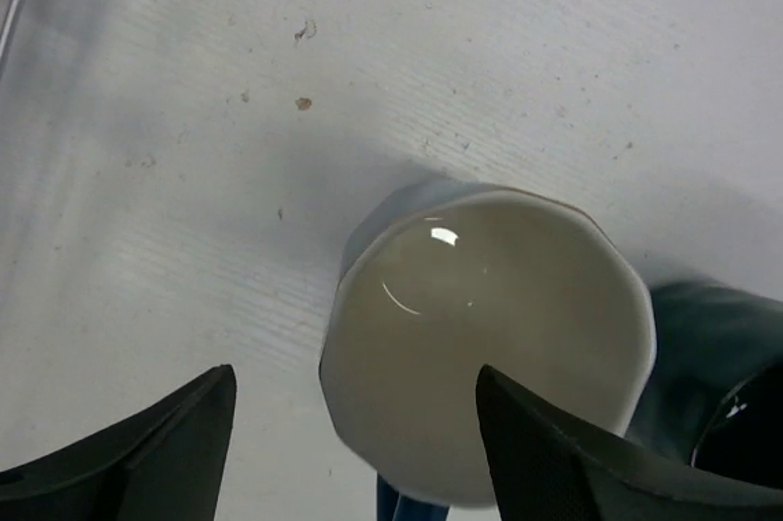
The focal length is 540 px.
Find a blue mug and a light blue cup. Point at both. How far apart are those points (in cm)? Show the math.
Blue mug: pixel (468, 276), depth: about 23.5 cm
Light blue cup: pixel (413, 505), depth: about 15.8 cm
Difference in the image plane: about 7.6 cm
Depth difference = 23.5 - 15.8 = 7.7 cm
Straight-line distance = sqrt(difference in the image plane^2 + depth difference^2) = sqrt(7.6^2 + 7.7^2) = 10.8 cm
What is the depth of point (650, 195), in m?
0.234
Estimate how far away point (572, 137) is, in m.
0.227
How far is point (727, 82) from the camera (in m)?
0.221
